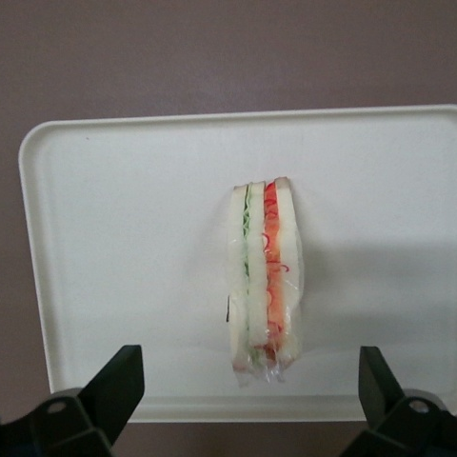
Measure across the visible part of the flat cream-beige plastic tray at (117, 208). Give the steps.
True size ≈ 27.2 cm
Edges: (253, 113), (266, 421)
Apparent size = √((266 - 253)² + (421 - 113)²) = 308 px
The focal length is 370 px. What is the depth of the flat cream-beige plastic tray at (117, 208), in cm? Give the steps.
Depth = focal length × true size / apparent size = 370 × 27.2 / 308 = 32.7 cm
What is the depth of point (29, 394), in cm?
34.4
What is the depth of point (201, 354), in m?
0.33
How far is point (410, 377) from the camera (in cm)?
32.8
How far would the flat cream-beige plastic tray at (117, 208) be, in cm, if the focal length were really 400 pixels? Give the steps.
Depth = focal length × true size / apparent size = 400 × 27.2 / 308 = 35.3 cm
